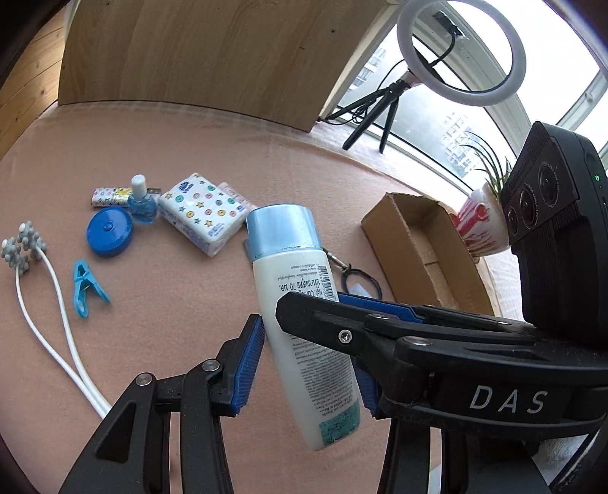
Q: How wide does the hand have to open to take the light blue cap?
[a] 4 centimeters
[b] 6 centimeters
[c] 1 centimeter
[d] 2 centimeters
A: a
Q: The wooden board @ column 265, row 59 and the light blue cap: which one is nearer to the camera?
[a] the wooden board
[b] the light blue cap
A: b
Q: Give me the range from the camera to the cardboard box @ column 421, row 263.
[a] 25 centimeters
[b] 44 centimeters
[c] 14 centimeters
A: a
